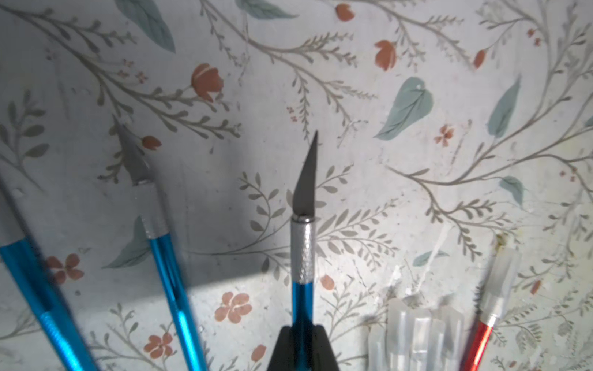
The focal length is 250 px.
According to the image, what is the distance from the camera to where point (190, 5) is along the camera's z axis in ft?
0.30

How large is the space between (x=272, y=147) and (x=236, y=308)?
0.240ft

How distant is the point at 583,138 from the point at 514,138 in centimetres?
5.7

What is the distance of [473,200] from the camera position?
0.453ft

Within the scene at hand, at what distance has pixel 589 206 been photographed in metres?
0.16

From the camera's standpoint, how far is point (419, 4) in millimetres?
111

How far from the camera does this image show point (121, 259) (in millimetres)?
100

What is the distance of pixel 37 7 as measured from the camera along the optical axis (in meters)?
0.08

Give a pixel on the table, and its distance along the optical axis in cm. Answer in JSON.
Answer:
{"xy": [405, 36], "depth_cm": 11.2}

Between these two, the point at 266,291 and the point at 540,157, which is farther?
the point at 540,157

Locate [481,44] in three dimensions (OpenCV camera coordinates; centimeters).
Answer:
(9.0, -6.4, 12.2)

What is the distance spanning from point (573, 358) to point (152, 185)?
331mm

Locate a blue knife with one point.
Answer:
(302, 253)

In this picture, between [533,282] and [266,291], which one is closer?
[266,291]

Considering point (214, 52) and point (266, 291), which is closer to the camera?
point (214, 52)

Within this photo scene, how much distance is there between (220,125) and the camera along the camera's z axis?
10.0cm

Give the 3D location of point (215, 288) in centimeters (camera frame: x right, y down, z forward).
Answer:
(-3.7, 4.4, 11.1)

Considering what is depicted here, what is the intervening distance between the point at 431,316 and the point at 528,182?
0.10 meters

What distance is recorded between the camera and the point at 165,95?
0.09 metres
